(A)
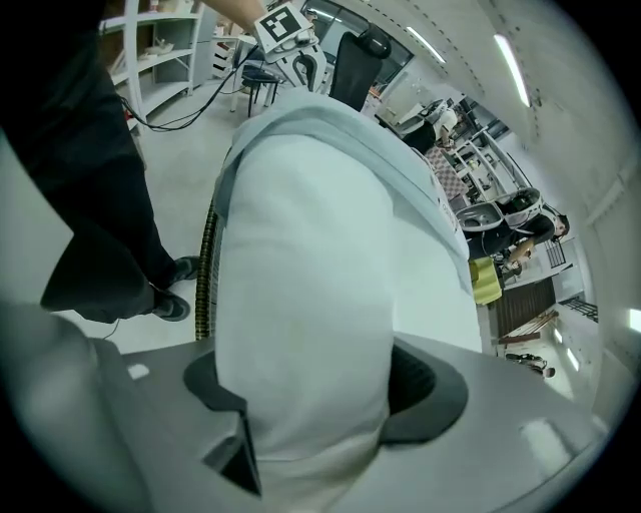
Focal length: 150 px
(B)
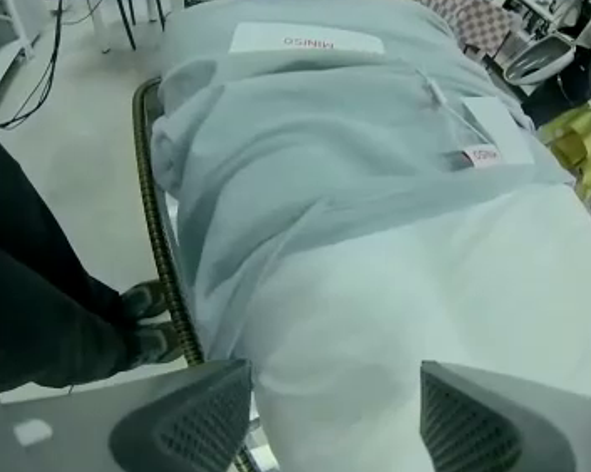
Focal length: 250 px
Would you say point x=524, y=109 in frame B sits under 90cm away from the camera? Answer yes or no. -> No
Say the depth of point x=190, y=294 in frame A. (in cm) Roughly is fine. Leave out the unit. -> 63
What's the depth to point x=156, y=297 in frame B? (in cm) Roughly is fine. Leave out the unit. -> 79
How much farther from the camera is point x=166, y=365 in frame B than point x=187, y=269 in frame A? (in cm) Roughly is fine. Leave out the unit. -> 15
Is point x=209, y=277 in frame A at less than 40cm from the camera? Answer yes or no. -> Yes
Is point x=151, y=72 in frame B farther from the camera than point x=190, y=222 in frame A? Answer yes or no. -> Yes
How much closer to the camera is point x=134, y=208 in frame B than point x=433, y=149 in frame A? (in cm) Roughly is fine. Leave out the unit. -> 70
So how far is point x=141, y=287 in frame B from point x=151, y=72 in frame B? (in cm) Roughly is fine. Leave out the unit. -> 126
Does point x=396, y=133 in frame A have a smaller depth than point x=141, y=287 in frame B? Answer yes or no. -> No
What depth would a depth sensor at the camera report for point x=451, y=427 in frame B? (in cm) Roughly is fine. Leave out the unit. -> 7
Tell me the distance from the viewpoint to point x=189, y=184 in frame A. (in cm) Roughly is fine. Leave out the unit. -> 77
